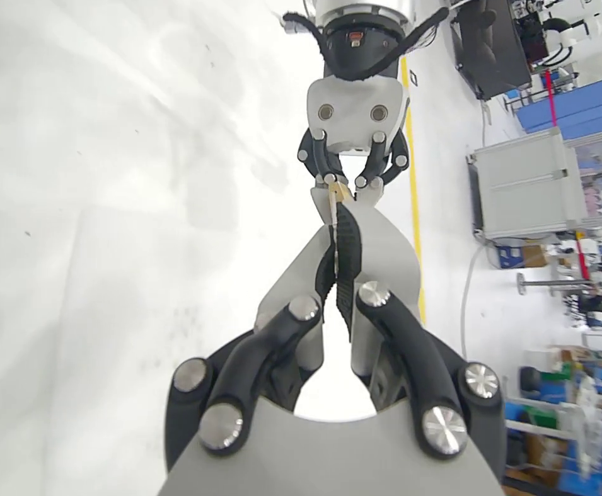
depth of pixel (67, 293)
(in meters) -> 0.273 meters.
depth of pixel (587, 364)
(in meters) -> 4.885 meters.
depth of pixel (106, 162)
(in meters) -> 0.301 meters.
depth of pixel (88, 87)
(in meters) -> 0.293 meters.
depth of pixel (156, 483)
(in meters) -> 0.300 meters.
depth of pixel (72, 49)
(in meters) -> 0.285 meters.
